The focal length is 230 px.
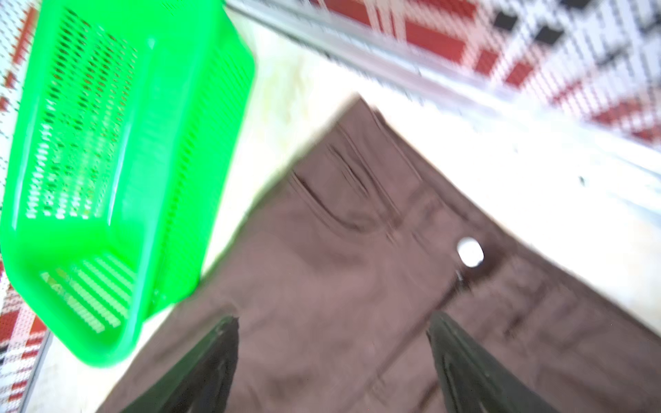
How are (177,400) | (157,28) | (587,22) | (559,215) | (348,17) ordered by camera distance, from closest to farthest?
1. (177,400)
2. (587,22)
3. (559,215)
4. (348,17)
5. (157,28)

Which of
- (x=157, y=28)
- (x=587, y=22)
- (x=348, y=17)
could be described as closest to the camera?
(x=587, y=22)

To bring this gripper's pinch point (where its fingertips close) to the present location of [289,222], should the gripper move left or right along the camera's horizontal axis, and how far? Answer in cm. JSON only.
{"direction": "left", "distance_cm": 4.8}

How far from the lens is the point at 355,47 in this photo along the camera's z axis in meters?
0.29

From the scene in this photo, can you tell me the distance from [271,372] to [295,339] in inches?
1.90

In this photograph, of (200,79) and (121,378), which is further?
(121,378)

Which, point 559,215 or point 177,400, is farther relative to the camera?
point 559,215

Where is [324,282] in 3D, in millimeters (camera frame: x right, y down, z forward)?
(-7, 75, 239)

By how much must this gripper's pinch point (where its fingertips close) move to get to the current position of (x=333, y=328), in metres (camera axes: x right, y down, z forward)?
(0.001, 0.066, 0.138)

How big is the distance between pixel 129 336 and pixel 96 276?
0.16 meters

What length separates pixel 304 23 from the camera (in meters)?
0.31

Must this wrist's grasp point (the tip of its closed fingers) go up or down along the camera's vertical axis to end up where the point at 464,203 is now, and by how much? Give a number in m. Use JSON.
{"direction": "up", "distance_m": 0.051}

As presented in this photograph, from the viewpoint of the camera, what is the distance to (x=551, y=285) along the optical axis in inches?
7.17

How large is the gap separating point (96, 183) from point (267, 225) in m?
0.29

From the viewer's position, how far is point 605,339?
17.1 centimetres

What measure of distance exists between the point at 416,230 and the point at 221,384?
18.0 centimetres

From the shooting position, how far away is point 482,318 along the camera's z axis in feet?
0.64

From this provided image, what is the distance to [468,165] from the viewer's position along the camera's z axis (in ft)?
0.68

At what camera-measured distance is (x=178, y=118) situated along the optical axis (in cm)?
19.1

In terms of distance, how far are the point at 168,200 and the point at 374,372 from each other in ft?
0.78

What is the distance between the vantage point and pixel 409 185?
0.720 ft

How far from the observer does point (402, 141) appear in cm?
22.5

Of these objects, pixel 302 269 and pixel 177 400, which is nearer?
pixel 177 400

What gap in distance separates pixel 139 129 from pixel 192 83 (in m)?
0.24

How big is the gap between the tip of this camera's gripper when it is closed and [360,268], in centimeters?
13.5

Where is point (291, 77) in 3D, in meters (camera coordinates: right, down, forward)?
(-0.047, -0.136, 0.269)

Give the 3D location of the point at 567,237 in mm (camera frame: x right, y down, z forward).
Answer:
(186, 25, 182)
